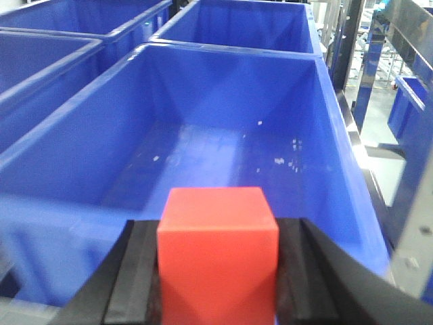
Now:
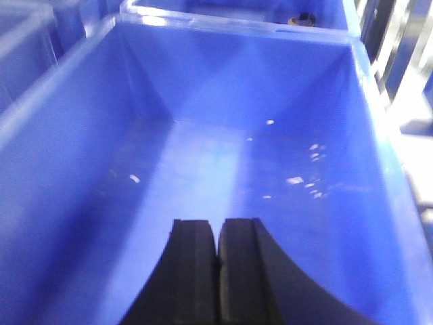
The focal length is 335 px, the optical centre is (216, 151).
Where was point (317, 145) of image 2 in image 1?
[296, 140]
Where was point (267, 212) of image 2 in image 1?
[257, 180]
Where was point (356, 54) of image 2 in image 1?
[318, 67]
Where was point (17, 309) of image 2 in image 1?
hidden
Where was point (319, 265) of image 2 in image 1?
[296, 210]
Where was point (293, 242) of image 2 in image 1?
[277, 198]
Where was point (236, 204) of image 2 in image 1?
[233, 176]
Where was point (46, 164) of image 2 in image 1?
[100, 127]
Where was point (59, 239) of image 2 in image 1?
[102, 188]
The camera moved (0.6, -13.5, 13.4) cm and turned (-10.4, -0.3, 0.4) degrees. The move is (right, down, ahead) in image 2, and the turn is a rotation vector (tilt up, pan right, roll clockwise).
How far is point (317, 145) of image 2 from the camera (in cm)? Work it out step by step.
In image 1: (296, 140)
Lens distortion: small
Corrected for the turn = (296, 140) rotated by (10.4, 0.3, -0.4) degrees = (299, 77)
Shift in y = 77 − 145 = -68 px
Pixels from centre = 77 − 151 = -74 px
Depth = (focal length × move down − pixels from centre × move ahead) ÷ shift = (335 × (-13.5) − (-74) × 13.4) ÷ (-68) = (-4522.5 − (-991.6)) ÷ (-68) = -3530.9 ÷ (-68) = 51.9 cm
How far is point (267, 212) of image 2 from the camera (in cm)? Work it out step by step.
In image 1: (257, 180)
Lens distortion: small
Corrected for the turn = (257, 180) rotated by (10.4, 0.3, -0.4) degrees = (259, 119)
Shift in y = 119 − 212 = -93 px
Pixels from centre = 119 − 151 = -32 px
Depth = (focal length × move down − pixels from centre × move ahead) ÷ shift = (335 × (-13.5) − (-32) × 13.4) ÷ (-93) = (-4522.5 − (-428.8)) ÷ (-93) = -4093.7 ÷ (-93) = 44.0 cm
